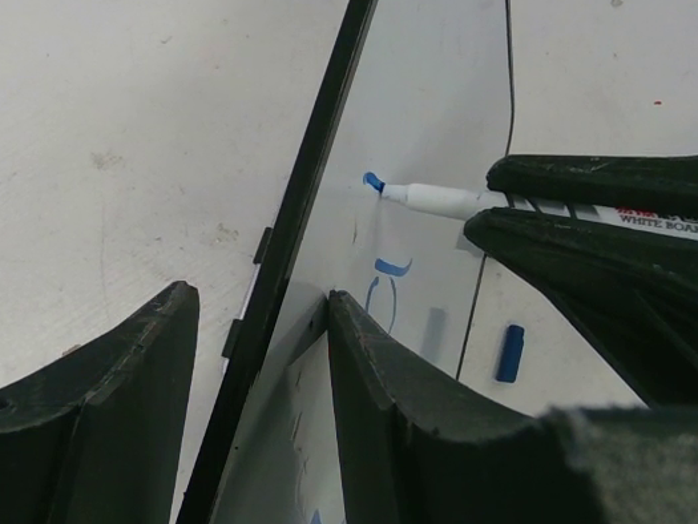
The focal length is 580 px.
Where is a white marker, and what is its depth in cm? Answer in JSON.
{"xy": [446, 201], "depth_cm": 16.9}
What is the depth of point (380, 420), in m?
0.066
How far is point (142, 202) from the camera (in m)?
0.397
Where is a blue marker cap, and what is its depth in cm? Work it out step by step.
Position in the image: (512, 341)
Endpoints: (504, 382), (517, 327)
Span in the image = sqrt((517 - 504)^2 + (382 - 327)^2) = 57 px
True span: about 4.1 cm
Distance from the camera = focal length * true span / span in the image = 580 * 4.1 / 57 = 41.7 cm
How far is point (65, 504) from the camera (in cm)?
6.2
